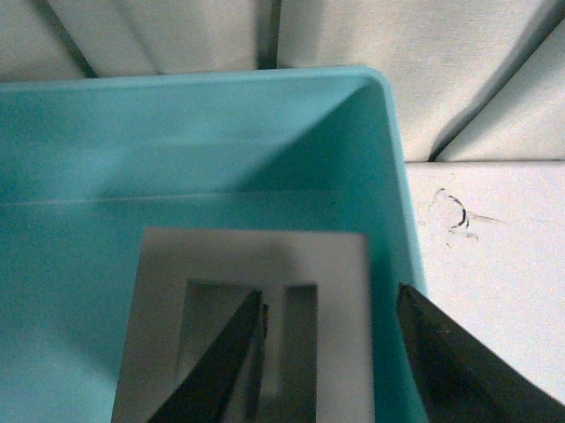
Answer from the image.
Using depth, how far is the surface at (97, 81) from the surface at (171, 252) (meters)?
Looks like 0.083m.
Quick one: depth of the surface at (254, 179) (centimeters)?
Its depth is about 23.3cm.
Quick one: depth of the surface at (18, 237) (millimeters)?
It's about 244mm away.
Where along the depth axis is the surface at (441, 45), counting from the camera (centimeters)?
Close to 15.6cm.
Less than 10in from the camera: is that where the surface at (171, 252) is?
yes
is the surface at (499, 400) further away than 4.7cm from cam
yes
